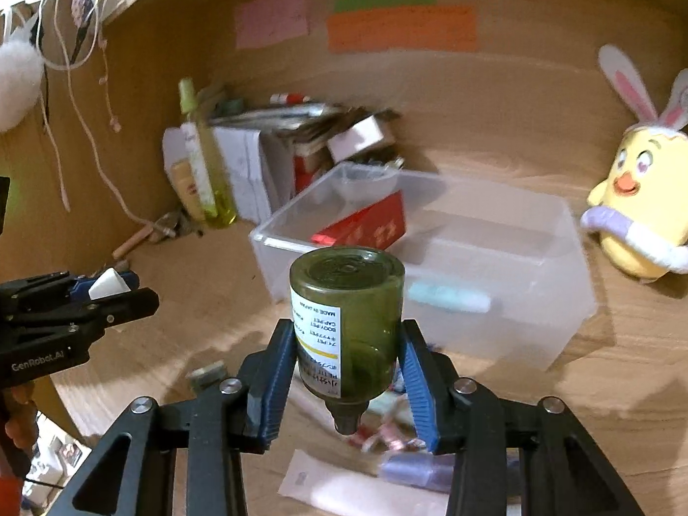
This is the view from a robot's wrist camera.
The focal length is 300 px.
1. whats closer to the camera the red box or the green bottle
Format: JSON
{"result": "green bottle"}
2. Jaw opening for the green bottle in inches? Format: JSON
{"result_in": 1.4}
